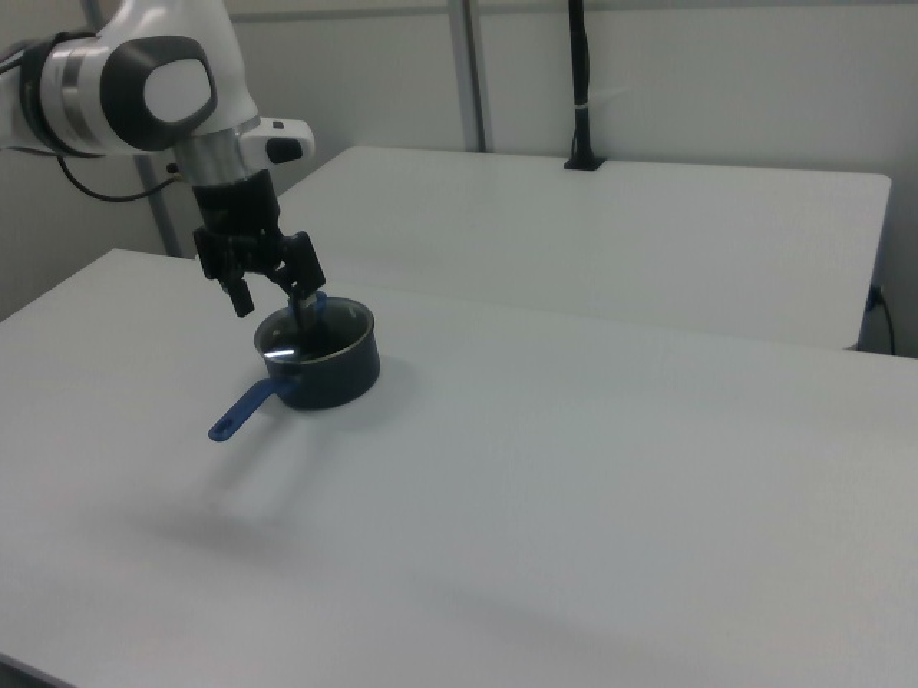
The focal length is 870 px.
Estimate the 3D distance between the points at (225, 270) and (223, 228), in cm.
7.6
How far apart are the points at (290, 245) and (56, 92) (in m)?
0.239
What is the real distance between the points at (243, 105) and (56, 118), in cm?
16.1
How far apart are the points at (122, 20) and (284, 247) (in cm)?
24.0
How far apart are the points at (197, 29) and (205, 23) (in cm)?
1.1
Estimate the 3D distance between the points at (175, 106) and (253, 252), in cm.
18.6
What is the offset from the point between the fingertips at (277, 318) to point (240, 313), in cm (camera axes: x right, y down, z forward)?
-4.3, -0.7, 1.3
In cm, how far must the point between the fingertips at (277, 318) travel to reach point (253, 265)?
7.1
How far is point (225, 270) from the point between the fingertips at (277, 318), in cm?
7.4
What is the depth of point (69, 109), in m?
0.703
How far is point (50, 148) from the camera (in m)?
0.754
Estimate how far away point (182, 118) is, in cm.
72.3
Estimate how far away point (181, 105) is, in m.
0.721
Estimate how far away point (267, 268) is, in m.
0.870
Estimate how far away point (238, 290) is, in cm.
94.2
